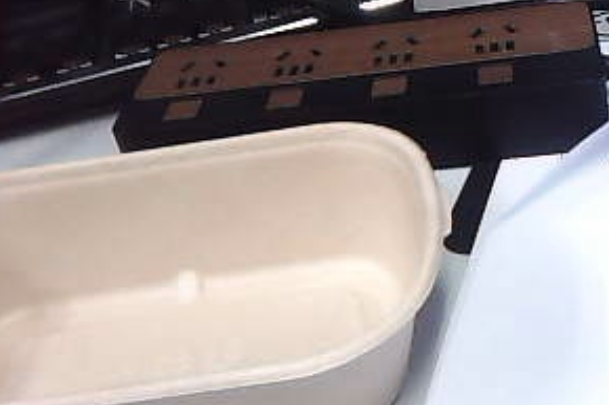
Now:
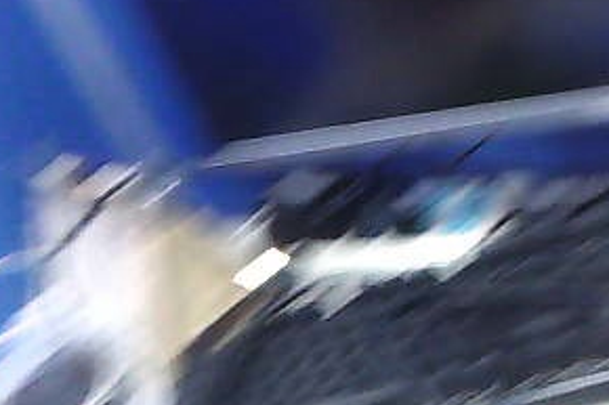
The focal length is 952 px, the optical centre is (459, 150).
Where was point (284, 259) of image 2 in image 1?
out of view
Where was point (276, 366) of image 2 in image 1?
out of view
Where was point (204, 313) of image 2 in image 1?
out of view
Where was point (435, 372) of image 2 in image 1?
out of view
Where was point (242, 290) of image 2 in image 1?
out of view
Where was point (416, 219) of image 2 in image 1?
out of view
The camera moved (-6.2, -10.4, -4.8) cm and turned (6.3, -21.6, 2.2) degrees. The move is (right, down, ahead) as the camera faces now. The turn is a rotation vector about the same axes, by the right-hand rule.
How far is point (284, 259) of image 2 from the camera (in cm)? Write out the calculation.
Same point in image 1: out of view, so can't triangulate
Estimated depth ≈ 74.5 cm
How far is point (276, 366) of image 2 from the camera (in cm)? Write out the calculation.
Same point in image 1: out of view, so can't triangulate
Estimated depth ≈ 60.3 cm
